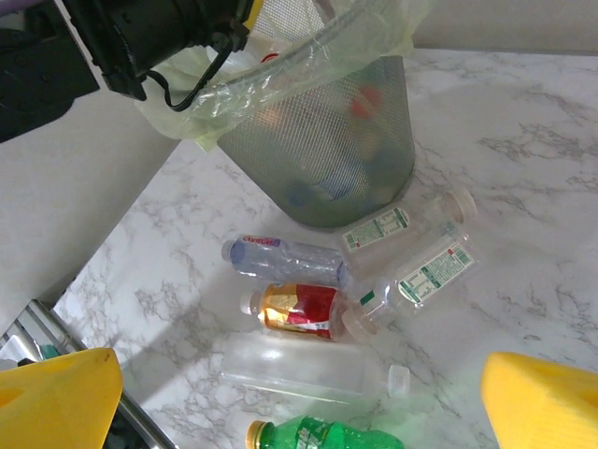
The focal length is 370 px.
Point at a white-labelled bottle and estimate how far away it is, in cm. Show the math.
Position in the image: (392, 225)
Opposite edges: (345, 261), (467, 191)
Apparent span = √((467 − 345)² + (261 − 191)²) = 141 px
True span ≈ 16.0 cm
Depth = focal length × true span / apparent span = 370 × 16.0 / 141 = 42.0 cm
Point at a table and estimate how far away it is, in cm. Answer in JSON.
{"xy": [206, 412], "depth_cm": 45.9}
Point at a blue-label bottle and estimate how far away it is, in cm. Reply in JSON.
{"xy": [285, 257], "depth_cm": 46.7}
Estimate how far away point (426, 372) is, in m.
0.385
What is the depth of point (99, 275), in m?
0.665
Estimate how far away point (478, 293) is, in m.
0.402
